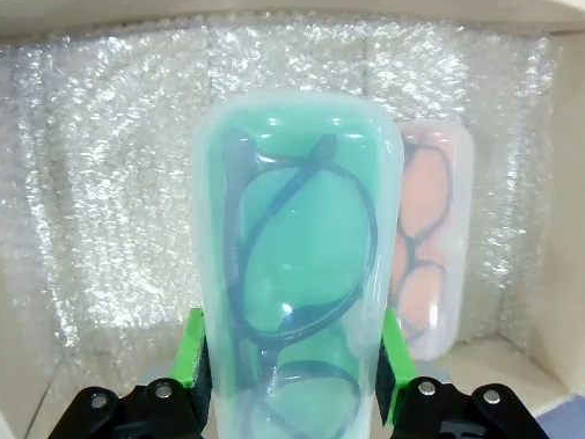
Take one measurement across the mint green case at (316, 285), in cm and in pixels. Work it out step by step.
Real size ≈ 5.4 cm
Opposite edges: (200, 283), (387, 287)
Size in pixels = √((387 − 200)² + (287 − 283)²) = 187 px
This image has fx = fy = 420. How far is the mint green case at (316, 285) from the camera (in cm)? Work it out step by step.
Depth = focal length × real size ÷ size in pixels = 420 × 5.4 ÷ 187 = 12.1 cm
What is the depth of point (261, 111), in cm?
10.5
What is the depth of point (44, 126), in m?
0.203
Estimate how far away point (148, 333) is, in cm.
25.8
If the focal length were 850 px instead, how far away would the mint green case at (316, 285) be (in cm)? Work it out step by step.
Depth = focal length × real size ÷ size in pixels = 850 × 5.4 ÷ 187 = 24.5 cm
